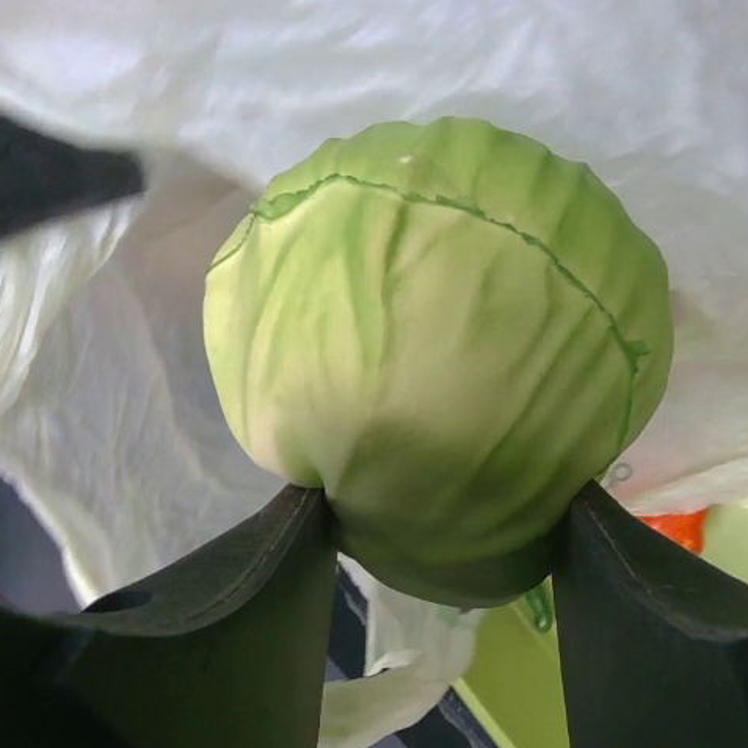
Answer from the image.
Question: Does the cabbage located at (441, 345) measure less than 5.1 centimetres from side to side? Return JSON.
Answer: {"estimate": false}

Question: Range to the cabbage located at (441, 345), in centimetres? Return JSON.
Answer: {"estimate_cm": 10.1}

